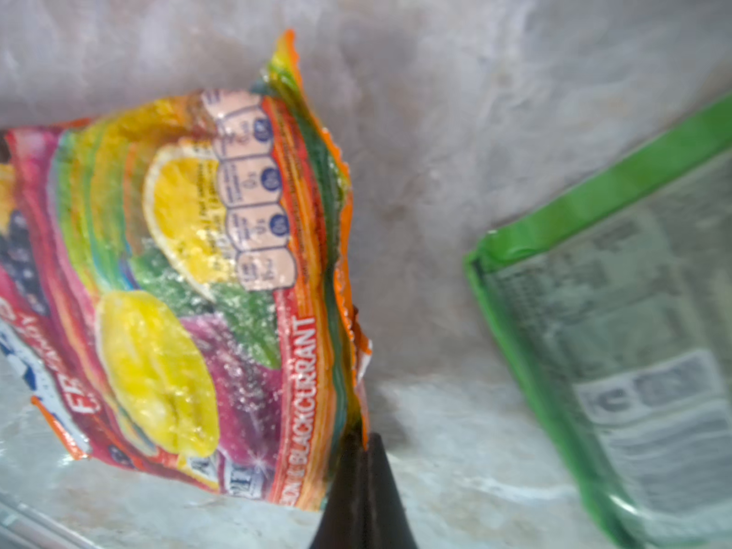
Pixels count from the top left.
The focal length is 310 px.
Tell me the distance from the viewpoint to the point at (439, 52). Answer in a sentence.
The point at (439, 52) has a depth from the camera of 75 mm.
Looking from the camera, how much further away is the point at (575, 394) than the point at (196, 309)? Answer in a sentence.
The range offset of the point at (575, 394) beyond the point at (196, 309) is 28 mm.
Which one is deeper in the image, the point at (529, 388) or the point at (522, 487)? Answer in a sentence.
Between the point at (522, 487) and the point at (529, 388), the object deeper in the scene is the point at (522, 487).
